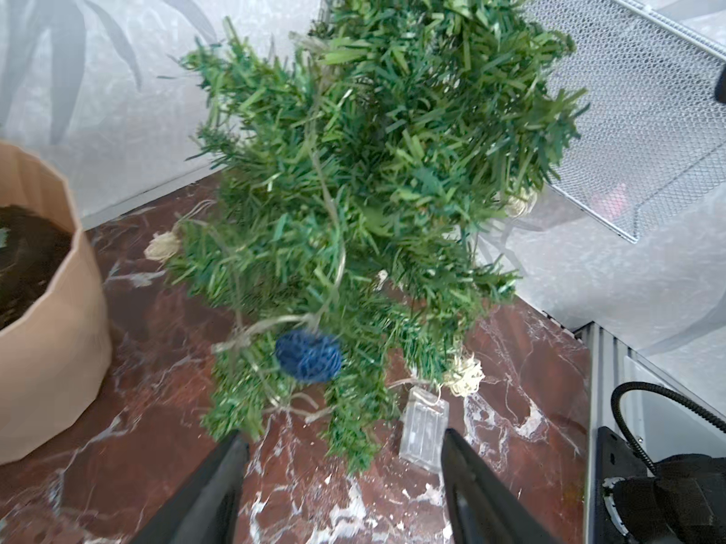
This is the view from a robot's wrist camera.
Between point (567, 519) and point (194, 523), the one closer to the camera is point (194, 523).
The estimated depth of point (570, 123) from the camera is 132 mm.
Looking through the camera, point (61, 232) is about 237 mm away.
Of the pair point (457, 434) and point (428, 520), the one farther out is point (428, 520).
